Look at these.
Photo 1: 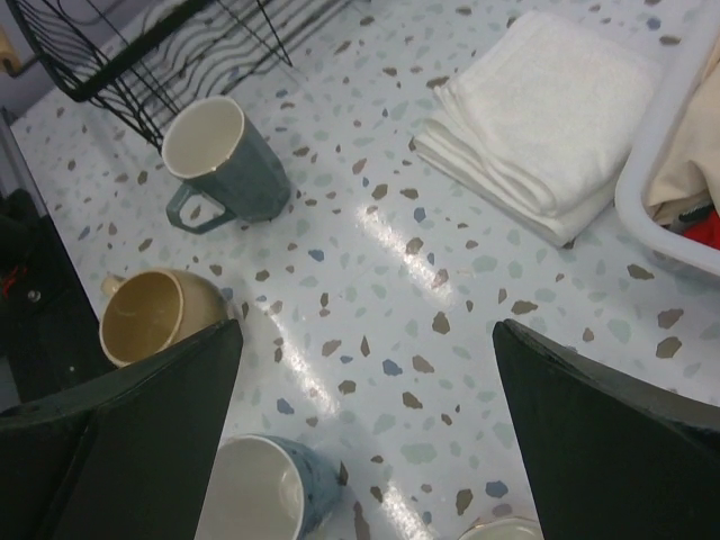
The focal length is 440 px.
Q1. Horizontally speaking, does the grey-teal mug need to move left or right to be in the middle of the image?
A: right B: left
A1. A

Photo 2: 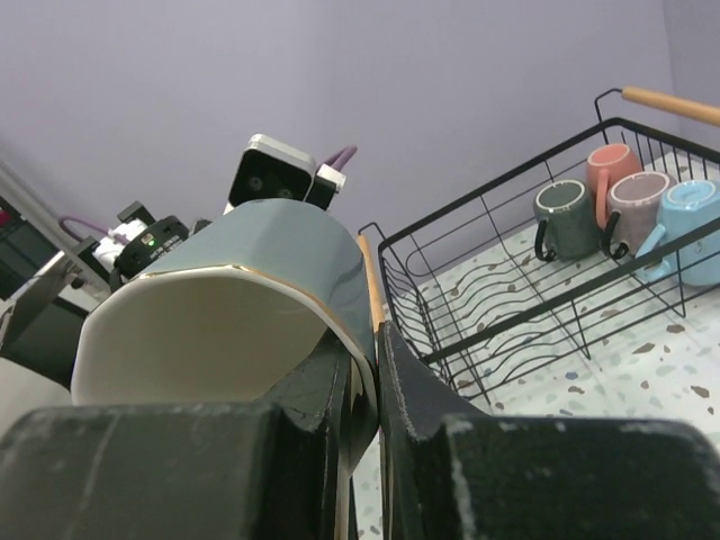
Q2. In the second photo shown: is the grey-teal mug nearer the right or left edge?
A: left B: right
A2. B

